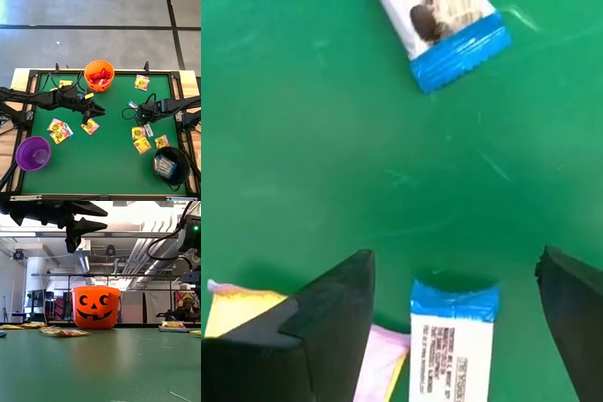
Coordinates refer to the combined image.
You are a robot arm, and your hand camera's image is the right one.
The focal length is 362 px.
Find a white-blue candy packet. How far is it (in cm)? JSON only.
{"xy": [453, 340], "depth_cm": 13.1}
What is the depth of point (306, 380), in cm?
5.7
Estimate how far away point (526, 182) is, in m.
0.128
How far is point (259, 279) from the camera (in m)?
0.143
